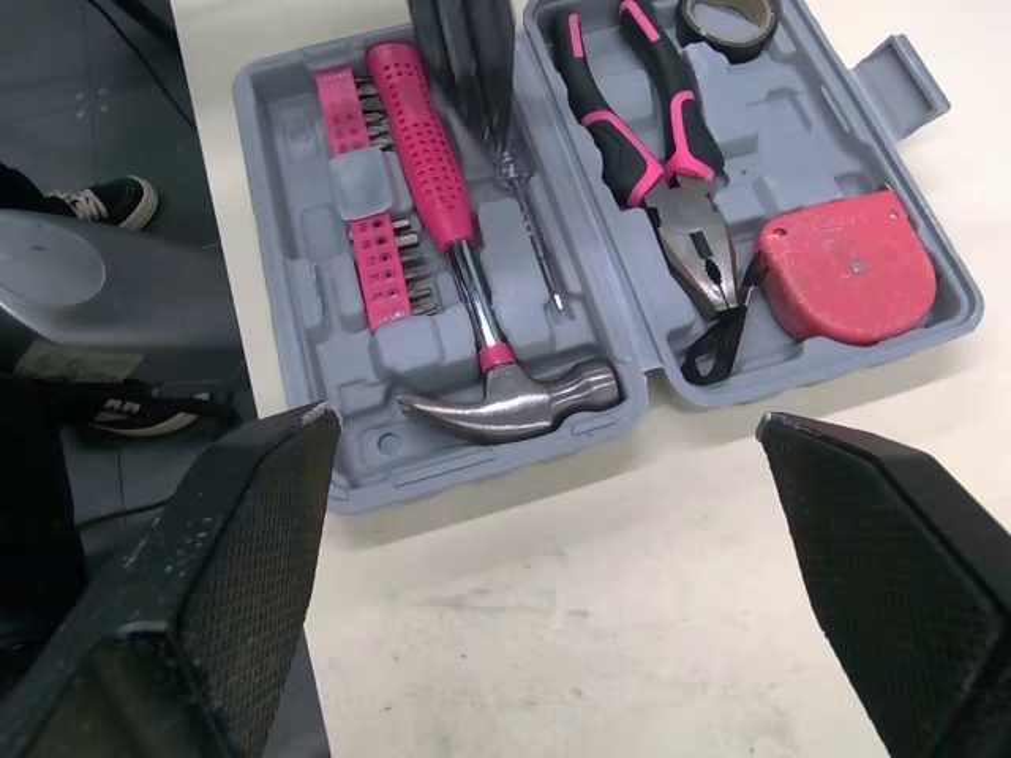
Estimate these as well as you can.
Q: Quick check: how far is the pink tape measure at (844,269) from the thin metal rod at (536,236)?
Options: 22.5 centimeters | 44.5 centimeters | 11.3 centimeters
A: 11.3 centimeters
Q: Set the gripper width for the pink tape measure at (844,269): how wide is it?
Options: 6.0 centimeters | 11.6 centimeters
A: 6.0 centimeters
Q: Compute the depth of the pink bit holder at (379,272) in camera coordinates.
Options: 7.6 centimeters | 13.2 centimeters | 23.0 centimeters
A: 23.0 centimeters
